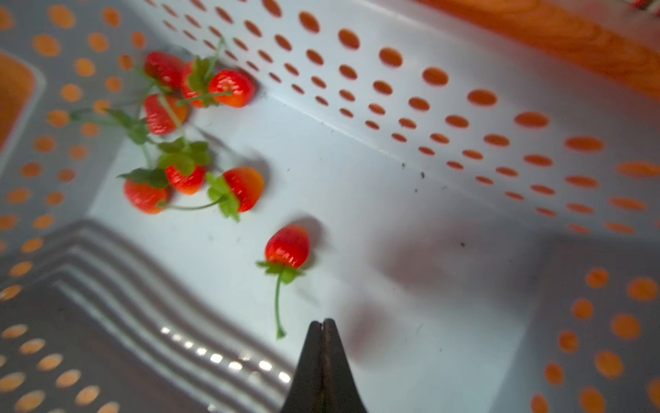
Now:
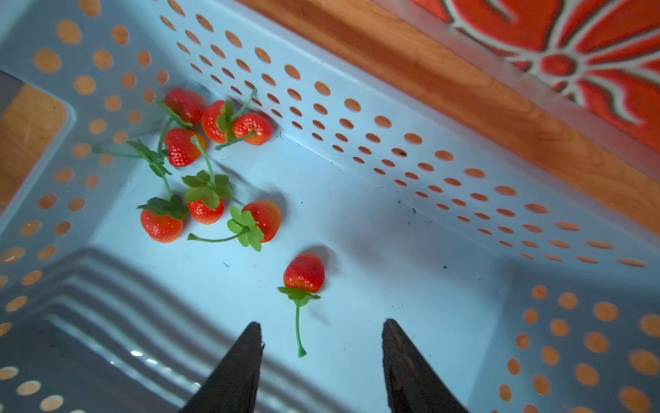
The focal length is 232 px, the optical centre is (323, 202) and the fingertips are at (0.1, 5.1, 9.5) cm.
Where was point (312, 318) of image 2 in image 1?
[298, 297]
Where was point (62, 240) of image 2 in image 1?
[57, 210]
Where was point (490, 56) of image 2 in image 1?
out of view
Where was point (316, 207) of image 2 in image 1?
[305, 175]
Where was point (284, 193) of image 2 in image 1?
[268, 159]
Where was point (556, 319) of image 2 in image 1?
[617, 315]
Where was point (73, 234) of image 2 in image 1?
[68, 205]
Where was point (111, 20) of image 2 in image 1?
out of view
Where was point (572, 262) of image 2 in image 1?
[645, 231]
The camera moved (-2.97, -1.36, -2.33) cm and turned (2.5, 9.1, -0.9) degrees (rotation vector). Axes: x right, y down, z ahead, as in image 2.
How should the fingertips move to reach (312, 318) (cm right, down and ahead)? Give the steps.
Match in image 1: (298, 297)
Lens distortion: small
With the camera's turn undone = (298, 297) rotated by (-2.5, -9.1, 0.9) degrees = (257, 312)
Parallax in x = 257 - 312 = -55 px
Pixels from centre = 257 - 323 = -66 px
Depth = (focal length * move right - pixels from centre * move ahead) / parallax = (232 * (-2.97) - (-66) * (-2.33)) / (-55) = (-689.04 - 153.78) / (-55) = -842.82 / (-55) = 15.3 cm
Right of the camera ≈ -0.7 cm
Down from the camera ≈ 7.1 cm
Offset = (right, down, depth) - fingertips = (-0.7, 7.1, 15.3) - (0.1, 5.1, 9.5) = (-0.8, 2.0, 5.8) cm
Between the fingers? no
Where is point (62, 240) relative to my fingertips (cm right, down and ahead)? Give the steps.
Match in image 1: (57, 210)
Lens distortion: small
With the camera's turn undone = (57, 210) rotated by (-2.5, -9.1, 0.9) degrees = (-49, 218)
Parallax in x = -49 - 62 = -111 px
Pixels from centre = -49 - 323 = -372 px
Depth = (focal length * move right - pixels from centre * move ahead) / parallax = (232 * (-2.97) - (-372) * (-2.33)) / (-111) = (-689.04 - 866.76) / (-111) = -1555.8 / (-111) = 14.0 cm
Right of the camera ≈ -15.9 cm
Down from the camera ≈ 2.2 cm
Offset = (right, down, depth) - fingertips = (-15.9, 2.2, 14.0) - (0.1, 5.1, 9.5) = (-16.0, -2.9, 4.5) cm
Between the fingers? no
